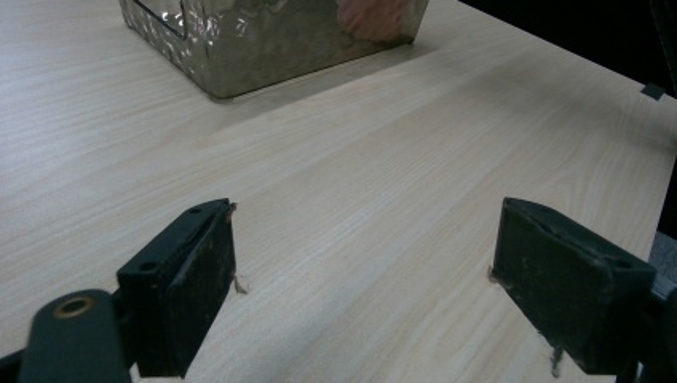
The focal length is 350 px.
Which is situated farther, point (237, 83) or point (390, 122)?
point (390, 122)

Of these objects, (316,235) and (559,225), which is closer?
(559,225)

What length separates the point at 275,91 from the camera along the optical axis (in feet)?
0.910

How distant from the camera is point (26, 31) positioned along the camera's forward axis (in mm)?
268

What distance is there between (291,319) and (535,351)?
116 mm

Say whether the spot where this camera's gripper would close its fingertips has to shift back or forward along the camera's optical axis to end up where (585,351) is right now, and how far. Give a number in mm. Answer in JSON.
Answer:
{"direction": "back", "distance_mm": 43}

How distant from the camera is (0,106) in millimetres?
203

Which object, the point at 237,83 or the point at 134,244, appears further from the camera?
the point at 237,83

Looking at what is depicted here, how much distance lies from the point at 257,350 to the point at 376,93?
0.237 m

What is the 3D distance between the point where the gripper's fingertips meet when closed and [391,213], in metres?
0.098

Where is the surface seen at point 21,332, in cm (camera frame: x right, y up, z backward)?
(-10.1, -4.5, -10.9)

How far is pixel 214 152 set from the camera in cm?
21.4

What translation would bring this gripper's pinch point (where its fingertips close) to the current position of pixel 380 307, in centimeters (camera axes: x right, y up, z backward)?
(1.0, -4.7, -4.8)

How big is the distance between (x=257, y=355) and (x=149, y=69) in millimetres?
234

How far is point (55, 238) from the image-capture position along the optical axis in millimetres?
152

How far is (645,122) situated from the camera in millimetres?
388

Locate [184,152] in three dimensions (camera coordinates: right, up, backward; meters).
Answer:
(-0.093, 0.024, -0.208)

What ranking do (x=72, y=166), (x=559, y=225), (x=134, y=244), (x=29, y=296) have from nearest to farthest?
(x=559, y=225)
(x=29, y=296)
(x=134, y=244)
(x=72, y=166)

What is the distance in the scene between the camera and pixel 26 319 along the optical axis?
4.77 inches

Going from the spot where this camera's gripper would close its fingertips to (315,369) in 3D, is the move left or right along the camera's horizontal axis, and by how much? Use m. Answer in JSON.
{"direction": "left", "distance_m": 0.019}

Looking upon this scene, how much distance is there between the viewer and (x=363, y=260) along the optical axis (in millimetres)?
179

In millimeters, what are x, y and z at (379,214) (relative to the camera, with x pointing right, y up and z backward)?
(24, -13, -206)

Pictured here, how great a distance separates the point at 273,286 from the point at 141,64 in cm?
21.8

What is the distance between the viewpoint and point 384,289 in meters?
0.169

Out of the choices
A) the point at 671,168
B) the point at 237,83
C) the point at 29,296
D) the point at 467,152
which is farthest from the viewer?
the point at 671,168

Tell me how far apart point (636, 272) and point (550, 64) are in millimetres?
490

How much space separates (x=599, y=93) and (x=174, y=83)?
47.2 cm
